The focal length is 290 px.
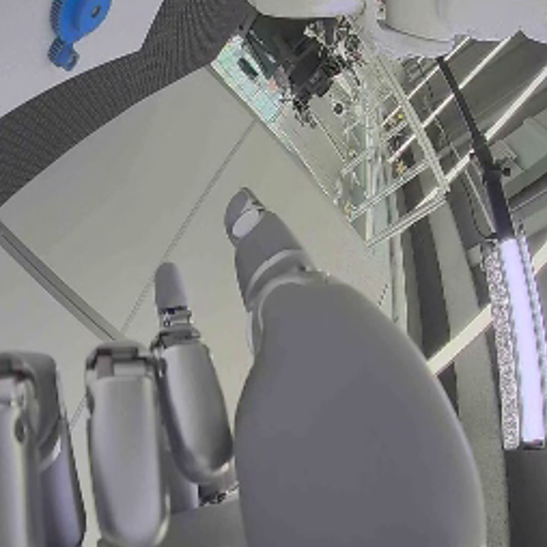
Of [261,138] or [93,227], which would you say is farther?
[261,138]

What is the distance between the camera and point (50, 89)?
0.21 meters

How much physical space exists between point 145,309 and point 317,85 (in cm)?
166.6

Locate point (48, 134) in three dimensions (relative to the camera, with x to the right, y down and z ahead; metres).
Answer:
(-0.239, -0.132, 0.250)

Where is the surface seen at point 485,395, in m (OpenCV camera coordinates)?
(1.562, 0.641, 1.735)

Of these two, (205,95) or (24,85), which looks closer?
(24,85)

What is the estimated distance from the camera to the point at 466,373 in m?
1.94

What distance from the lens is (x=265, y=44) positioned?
5.386 feet

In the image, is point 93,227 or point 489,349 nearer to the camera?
point 93,227

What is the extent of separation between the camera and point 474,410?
69.10 inches

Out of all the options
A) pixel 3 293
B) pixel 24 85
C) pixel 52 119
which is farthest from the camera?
pixel 3 293

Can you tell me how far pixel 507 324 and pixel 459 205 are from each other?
2604 millimetres

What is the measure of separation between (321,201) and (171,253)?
0.75 metres

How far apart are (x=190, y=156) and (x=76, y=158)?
1.444 ft

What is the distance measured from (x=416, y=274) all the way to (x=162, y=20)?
9.549ft

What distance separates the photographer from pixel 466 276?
2278 millimetres

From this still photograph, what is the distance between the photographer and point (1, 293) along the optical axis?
26.99 inches

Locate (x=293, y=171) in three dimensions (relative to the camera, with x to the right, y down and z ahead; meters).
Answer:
(0.099, -0.386, 1.358)

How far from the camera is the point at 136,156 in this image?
3.273 ft

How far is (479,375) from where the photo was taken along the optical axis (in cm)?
184.2

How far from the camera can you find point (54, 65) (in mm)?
185

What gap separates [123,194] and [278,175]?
2.224ft

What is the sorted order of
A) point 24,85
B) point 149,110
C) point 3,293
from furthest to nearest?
point 149,110
point 3,293
point 24,85
